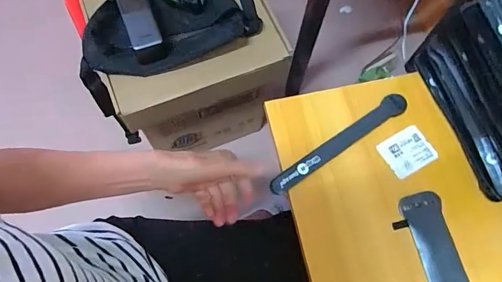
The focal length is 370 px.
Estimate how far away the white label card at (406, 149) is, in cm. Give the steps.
Endpoints: (387, 164), (427, 140)
True size ≈ 5.7 cm
Apparent size = √((427 − 387)² + (164 − 140)²) = 47 px
Depth = focal length × true size ÷ apparent size = 370 × 5.7 ÷ 47 = 44.9 cm
